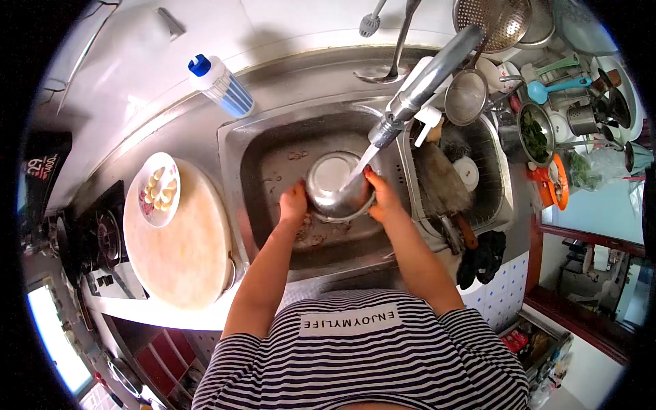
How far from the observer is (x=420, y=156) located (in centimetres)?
49.4

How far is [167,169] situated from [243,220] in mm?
246

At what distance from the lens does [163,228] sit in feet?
1.299

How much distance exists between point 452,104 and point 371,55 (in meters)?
0.253

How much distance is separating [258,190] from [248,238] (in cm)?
19.9

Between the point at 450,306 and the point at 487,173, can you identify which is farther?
the point at 487,173

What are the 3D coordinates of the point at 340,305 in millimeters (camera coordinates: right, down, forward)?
(3, 134, 288)

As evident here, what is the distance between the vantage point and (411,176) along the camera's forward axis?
445 mm

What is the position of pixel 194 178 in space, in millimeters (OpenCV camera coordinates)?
(-326, -79, 387)

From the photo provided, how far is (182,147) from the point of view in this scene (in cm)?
53.3

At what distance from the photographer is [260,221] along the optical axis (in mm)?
611

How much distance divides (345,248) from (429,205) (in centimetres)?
25.7

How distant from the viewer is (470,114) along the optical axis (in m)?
0.276

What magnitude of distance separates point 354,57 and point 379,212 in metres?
0.367

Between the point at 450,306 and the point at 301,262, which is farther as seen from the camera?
the point at 301,262

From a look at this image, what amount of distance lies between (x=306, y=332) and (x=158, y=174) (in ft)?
1.631

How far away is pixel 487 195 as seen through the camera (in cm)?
48.2

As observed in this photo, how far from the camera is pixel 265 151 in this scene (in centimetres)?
57.0

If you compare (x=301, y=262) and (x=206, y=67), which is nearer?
(x=206, y=67)

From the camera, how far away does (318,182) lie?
44.0 cm

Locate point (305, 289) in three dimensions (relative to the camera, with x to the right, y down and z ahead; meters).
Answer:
(-0.075, 0.168, 0.445)
